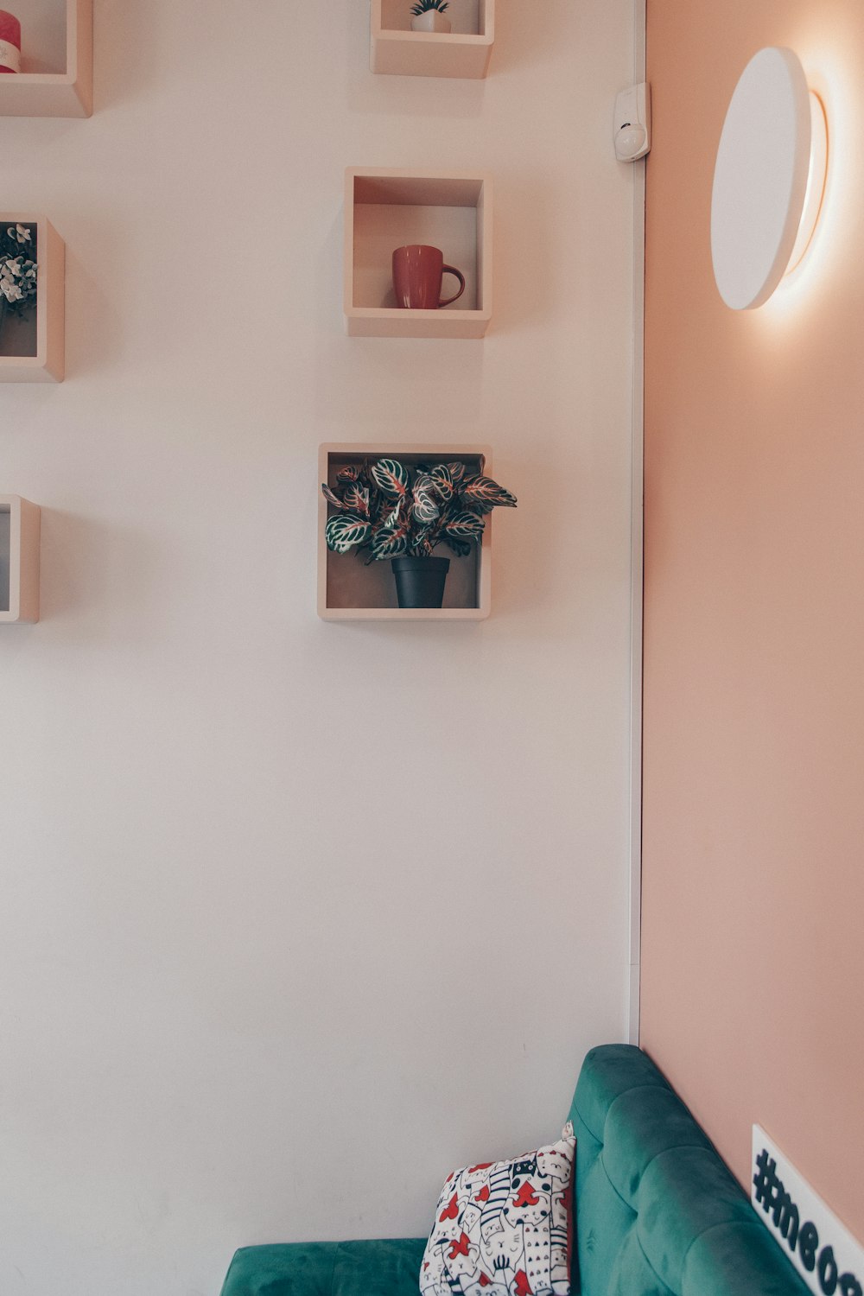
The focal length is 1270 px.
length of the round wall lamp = 0.32 m.
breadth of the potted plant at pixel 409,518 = 0.29 m.
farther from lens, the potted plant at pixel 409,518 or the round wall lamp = The potted plant.
